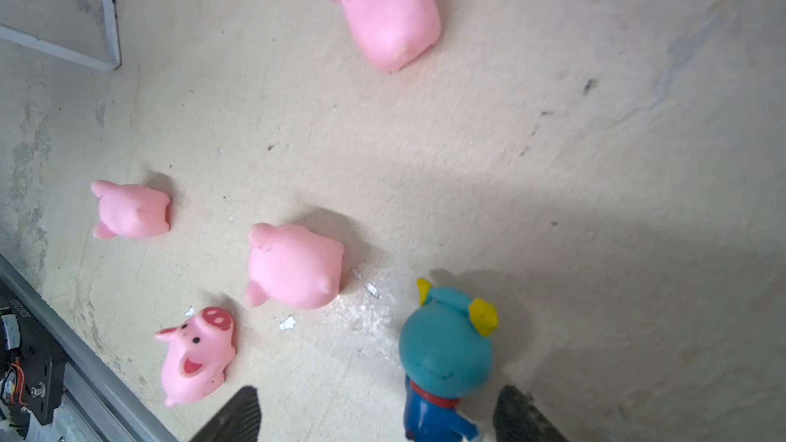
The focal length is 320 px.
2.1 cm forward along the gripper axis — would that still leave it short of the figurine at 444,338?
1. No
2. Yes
1
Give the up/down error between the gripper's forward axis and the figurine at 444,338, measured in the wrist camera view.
1.6 cm up.
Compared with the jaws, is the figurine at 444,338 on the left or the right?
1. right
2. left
1
